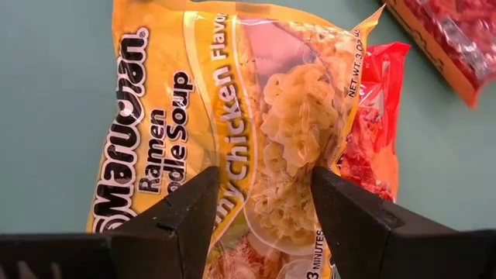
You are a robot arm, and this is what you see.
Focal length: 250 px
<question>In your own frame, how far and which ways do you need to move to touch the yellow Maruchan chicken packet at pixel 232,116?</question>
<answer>left by 0.7 in, up by 1.1 in, forward by 0.1 in</answer>
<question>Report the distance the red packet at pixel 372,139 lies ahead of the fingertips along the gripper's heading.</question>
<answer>about 0.8 in</answer>
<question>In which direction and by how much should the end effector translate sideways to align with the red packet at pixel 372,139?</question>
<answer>right by 2.0 in</answer>
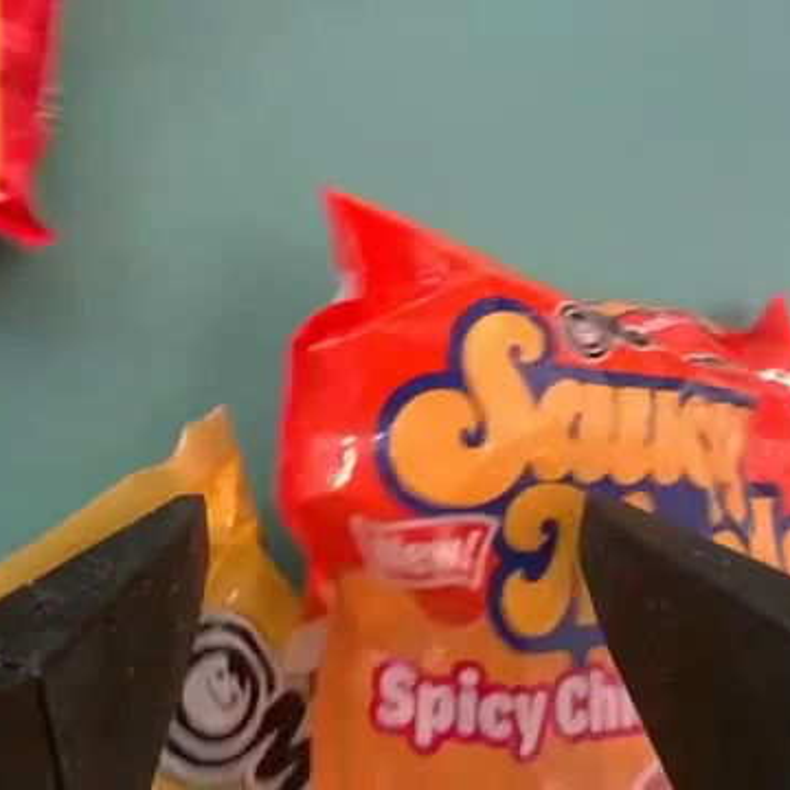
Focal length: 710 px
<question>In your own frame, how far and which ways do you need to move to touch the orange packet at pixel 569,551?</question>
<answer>right by 1.0 in, down by 0.1 in, back by 0.1 in</answer>
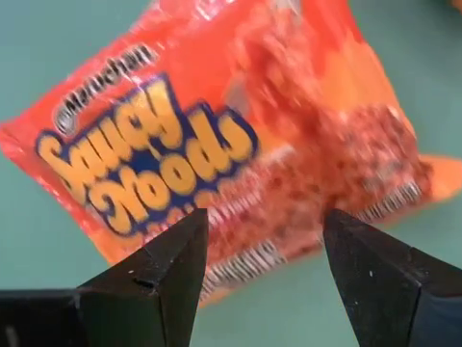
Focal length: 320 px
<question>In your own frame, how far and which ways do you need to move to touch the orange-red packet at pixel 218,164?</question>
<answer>left by 0.8 in, up by 0.8 in, forward by 0.3 in</answer>
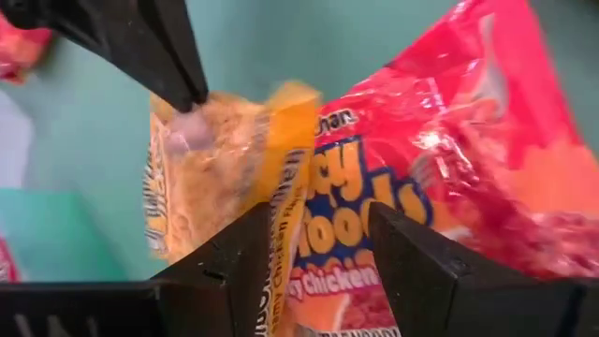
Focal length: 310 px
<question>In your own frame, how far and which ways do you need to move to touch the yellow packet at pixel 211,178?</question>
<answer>left by 1.7 in, up by 0.5 in, forward by 0.3 in</answer>
